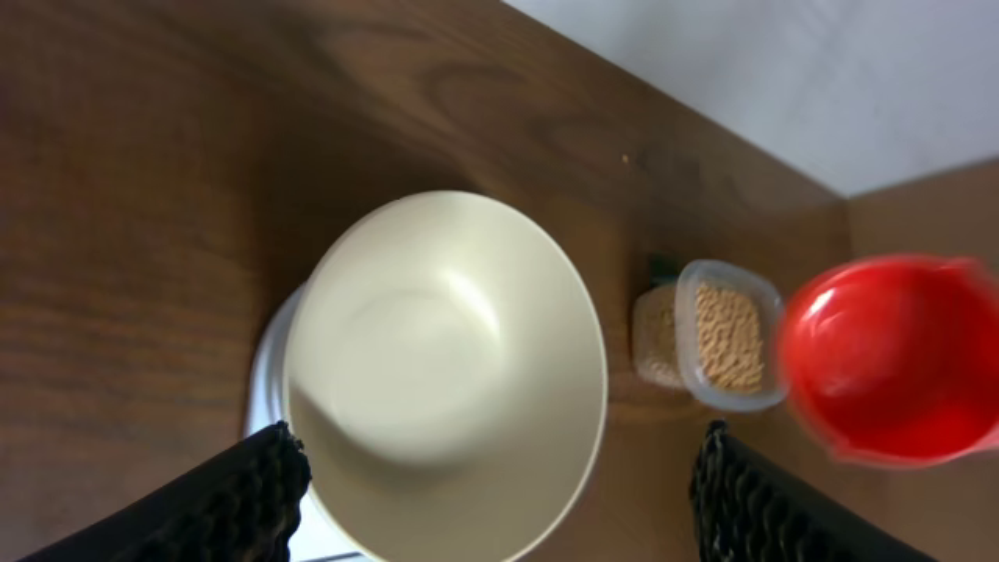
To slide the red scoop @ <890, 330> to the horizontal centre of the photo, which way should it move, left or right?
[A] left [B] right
[A]
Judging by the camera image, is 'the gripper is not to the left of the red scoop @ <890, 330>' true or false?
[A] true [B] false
[B]
